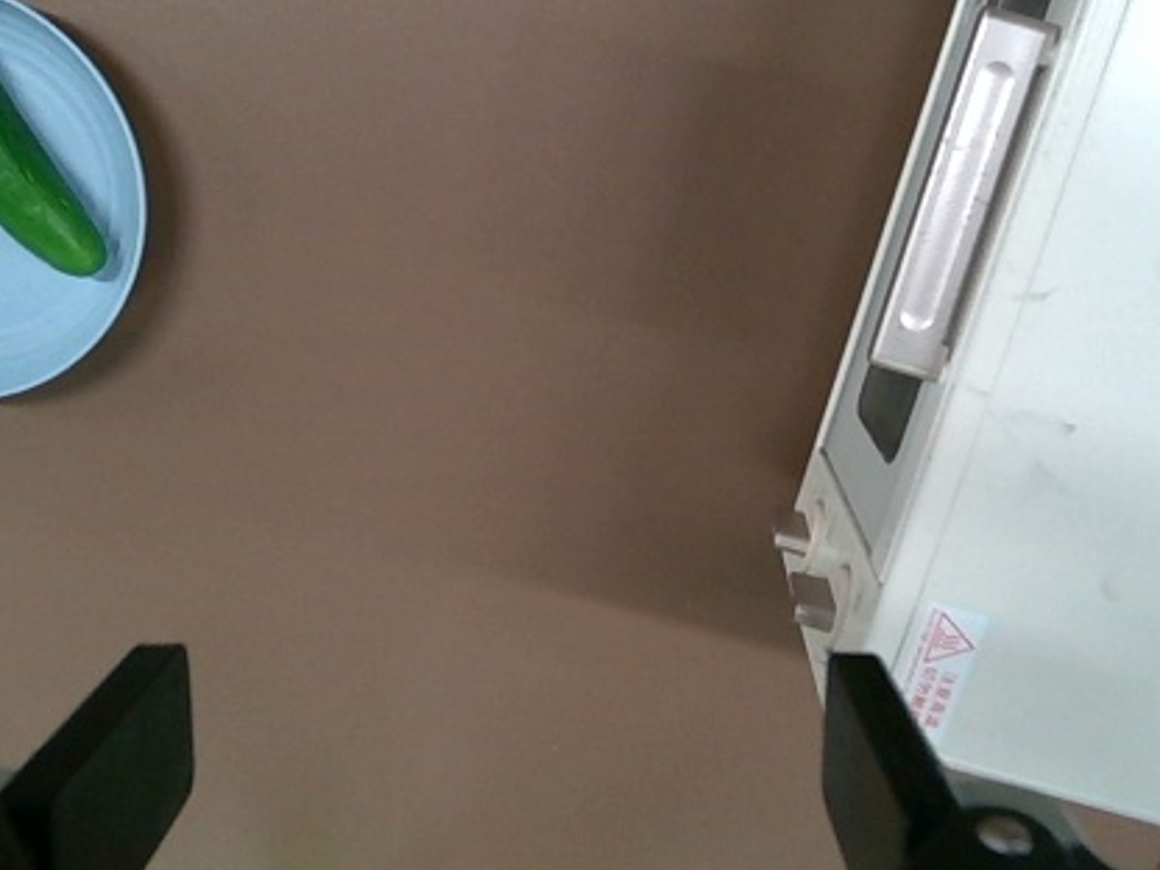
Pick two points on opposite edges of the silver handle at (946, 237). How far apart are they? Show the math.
Real size: about 13.4 cm
Edge pixels: (901, 373), (1020, 18)
Size in pixels = sqrt((1020 - 901)^2 + (373 - 18)^2) = 374 px
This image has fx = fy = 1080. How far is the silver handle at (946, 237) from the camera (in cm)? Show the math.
Depth = focal length * real size / size in pixels = 1080 * 13.4 / 374 = 38.7 cm
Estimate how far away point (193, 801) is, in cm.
65.3
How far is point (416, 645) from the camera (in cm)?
63.1
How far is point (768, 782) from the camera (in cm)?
63.9
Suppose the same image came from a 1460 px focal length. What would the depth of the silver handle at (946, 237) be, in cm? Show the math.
Depth = focal length * real size / size in pixels = 1460 * 13.4 / 374 = 52.3 cm
